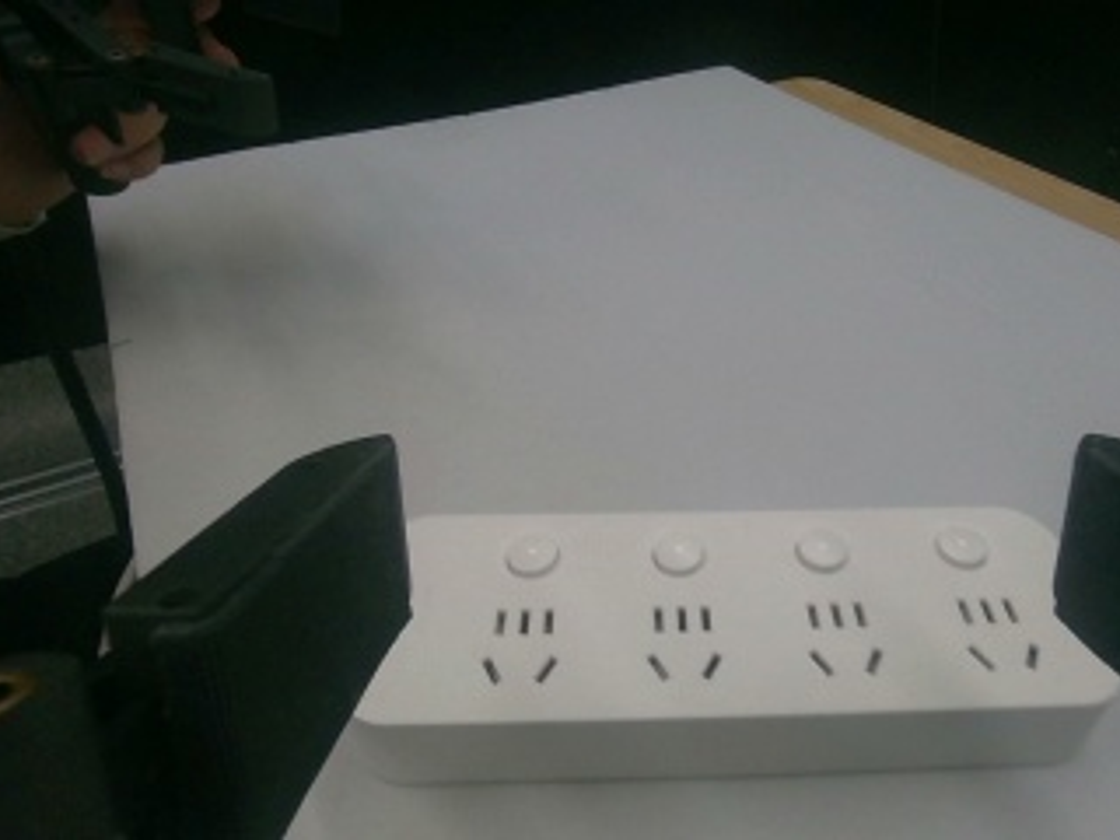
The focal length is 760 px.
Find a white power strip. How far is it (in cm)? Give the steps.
Pixel: (638, 645)
Endpoints: (732, 515), (738, 770)
Size in pixels = √((738 − 732)² + (770 − 515)²) = 255 px
True size ≈ 7.1 cm
Distance = focal length × true size ÷ size in pixels = 760 × 7.1 ÷ 255 = 21.2 cm
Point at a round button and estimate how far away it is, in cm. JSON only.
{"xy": [533, 551], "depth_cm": 21.8}
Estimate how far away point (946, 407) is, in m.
0.325
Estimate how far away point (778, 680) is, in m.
0.191
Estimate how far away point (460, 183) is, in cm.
48.7
